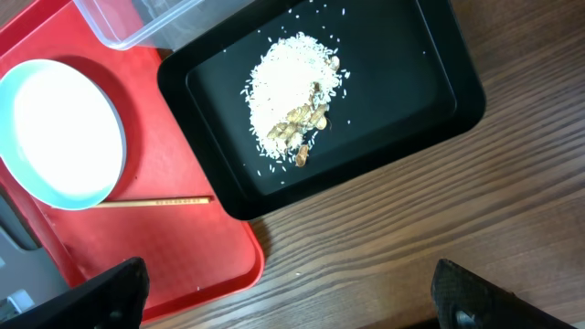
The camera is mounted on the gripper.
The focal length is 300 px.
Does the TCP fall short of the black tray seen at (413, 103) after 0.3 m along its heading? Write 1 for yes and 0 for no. 0
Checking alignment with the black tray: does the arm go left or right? Pretty sure it's right.
